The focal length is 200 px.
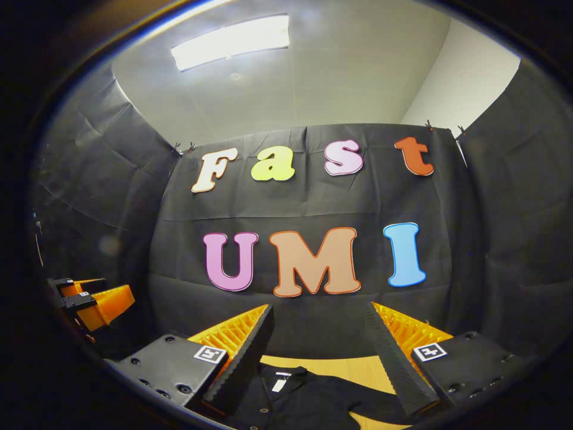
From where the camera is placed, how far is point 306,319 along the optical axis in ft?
2.204

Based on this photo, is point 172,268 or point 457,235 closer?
point 457,235

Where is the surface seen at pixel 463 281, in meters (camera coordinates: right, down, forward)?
(0.758, 0.311, 0.545)

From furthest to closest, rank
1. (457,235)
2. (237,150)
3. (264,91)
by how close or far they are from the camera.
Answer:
(264,91) > (237,150) > (457,235)

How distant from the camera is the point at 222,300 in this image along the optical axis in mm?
773

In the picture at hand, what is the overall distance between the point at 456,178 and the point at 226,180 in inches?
48.88

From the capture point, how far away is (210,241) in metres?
0.901

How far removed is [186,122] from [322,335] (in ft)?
8.848

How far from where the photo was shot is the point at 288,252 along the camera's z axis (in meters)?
0.790

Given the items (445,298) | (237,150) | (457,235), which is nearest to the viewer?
(445,298)

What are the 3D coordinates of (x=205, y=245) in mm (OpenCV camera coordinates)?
(-401, 156, 901)

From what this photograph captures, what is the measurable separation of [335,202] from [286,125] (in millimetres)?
1888

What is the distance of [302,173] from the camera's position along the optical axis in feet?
3.115

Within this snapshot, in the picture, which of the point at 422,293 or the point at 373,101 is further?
the point at 373,101

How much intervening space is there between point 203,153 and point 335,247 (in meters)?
1.020

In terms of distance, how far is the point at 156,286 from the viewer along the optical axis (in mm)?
889

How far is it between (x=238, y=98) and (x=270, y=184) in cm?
161.8

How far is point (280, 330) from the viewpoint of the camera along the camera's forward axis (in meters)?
0.678

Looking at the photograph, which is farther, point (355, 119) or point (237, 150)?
point (355, 119)

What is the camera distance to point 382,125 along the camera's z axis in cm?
99.0

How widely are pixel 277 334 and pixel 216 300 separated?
1.065 ft

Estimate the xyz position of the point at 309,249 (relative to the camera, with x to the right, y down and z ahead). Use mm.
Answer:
(92, 157, 776)

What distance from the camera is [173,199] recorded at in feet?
3.552
